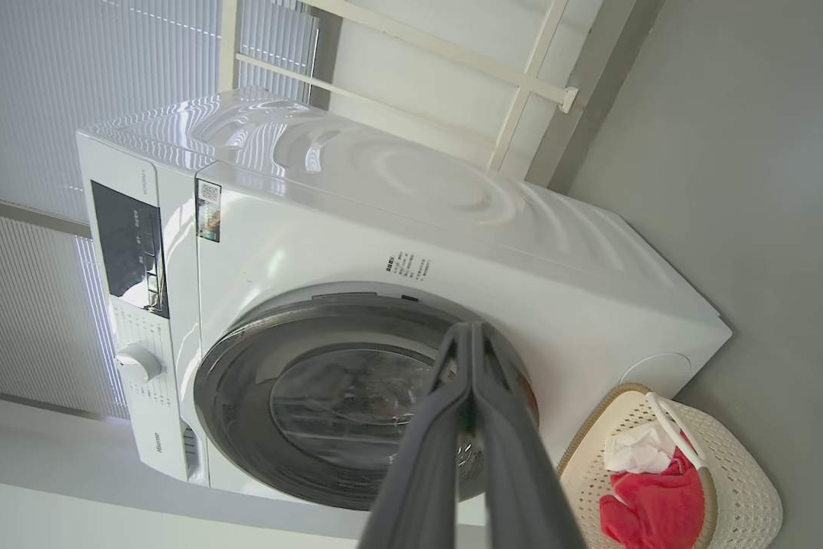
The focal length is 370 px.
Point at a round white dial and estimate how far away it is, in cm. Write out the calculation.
Location: (139, 367)
Edges: (126, 347), (148, 380)
Size in pixels = √((148 - 126)² + (380 - 347)²) = 40 px
Actual size ≈ 5.2 cm
Depth = focal length · actual size / size in pixels = 370 · 5.2 / 40 = 48.1 cm
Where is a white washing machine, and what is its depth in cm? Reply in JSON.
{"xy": [305, 239], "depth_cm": 40.8}
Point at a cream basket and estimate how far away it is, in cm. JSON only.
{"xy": [742, 517], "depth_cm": 37.7}
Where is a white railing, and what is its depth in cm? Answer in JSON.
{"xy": [525, 78], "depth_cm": 114.6}
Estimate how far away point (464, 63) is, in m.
1.16
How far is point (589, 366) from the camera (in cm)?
51.4
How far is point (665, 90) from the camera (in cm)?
85.1
